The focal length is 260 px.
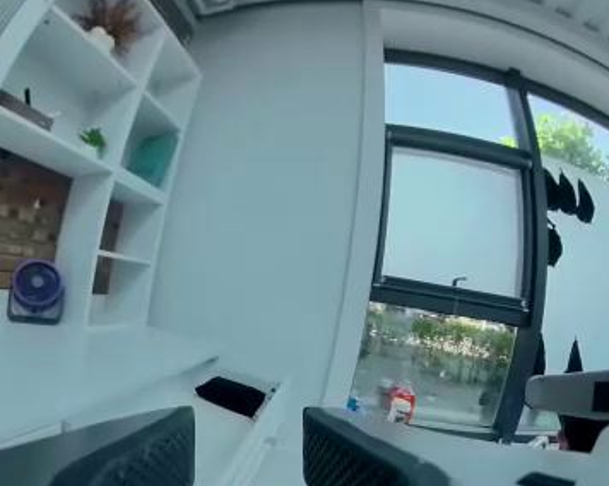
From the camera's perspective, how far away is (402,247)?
1336 millimetres

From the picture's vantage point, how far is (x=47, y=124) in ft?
1.518

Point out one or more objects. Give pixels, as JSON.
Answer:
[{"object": "drawer", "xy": [250, 428]}]

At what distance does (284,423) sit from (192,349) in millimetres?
500

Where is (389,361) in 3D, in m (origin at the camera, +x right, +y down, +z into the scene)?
(0.453, 0.592, 1.242)

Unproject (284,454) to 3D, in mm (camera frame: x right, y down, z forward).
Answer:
(-44, 846, 838)

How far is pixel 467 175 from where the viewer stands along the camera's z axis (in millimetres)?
1418

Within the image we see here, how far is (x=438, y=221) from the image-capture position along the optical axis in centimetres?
136.3

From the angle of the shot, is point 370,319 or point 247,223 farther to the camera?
point 370,319

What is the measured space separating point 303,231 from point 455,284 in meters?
0.860

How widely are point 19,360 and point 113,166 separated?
60.3 cm

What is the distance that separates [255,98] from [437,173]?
1032 mm

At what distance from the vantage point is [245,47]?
4.173 feet

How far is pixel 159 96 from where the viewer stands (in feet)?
3.397

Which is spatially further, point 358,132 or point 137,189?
point 358,132

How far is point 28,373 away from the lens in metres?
0.255

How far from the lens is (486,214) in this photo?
1.365m
